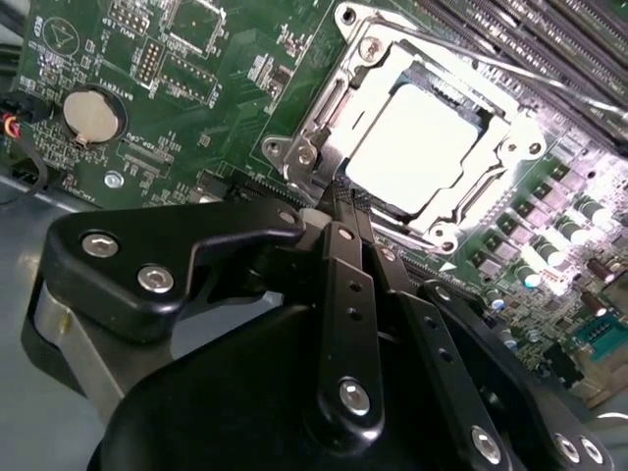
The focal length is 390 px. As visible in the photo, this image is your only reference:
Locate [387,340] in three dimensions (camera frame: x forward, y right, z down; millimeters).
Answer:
(90, 17, 25)

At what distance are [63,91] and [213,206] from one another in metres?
0.097

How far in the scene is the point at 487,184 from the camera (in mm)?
166

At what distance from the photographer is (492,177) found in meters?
0.164

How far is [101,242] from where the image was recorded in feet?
0.239

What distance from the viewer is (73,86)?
0.146 m

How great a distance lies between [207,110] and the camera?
0.152m

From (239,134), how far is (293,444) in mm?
124

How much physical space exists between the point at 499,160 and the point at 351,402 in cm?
13.5

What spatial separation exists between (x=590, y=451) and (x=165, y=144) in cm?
16.3

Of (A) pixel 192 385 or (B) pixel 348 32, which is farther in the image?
(B) pixel 348 32

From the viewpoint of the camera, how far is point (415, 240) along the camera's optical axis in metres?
0.180

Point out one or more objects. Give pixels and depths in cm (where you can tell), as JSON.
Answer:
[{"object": "cover", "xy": [324, 112], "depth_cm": 14.7}, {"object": "cpu", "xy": [422, 147], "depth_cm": 15.3}, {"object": "thin wire lever", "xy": [506, 68]}]

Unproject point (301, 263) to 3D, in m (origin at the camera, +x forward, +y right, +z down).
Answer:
(0.110, -0.003, 0.008)

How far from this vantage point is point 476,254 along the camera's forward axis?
18.8 centimetres

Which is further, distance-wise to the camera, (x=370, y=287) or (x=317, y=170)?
(x=317, y=170)

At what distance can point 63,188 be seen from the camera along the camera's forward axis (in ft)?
0.548

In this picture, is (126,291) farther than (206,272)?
No
